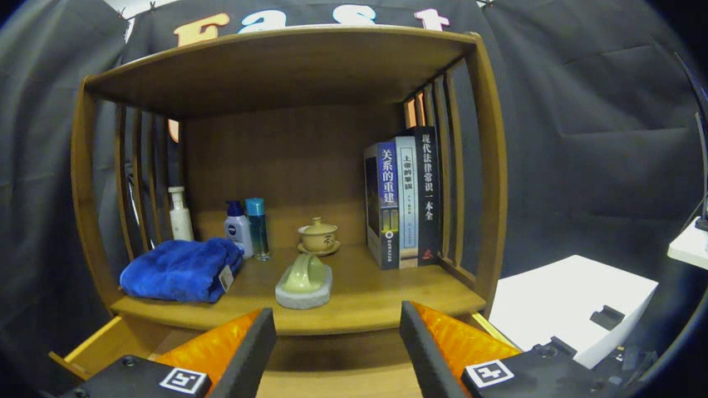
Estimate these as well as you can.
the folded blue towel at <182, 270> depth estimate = 0.329 metres
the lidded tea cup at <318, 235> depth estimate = 0.547 metres
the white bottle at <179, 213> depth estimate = 0.495 metres
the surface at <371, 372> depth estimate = 0.319 metres
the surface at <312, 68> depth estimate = 0.377 metres
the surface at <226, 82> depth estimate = 0.378 metres
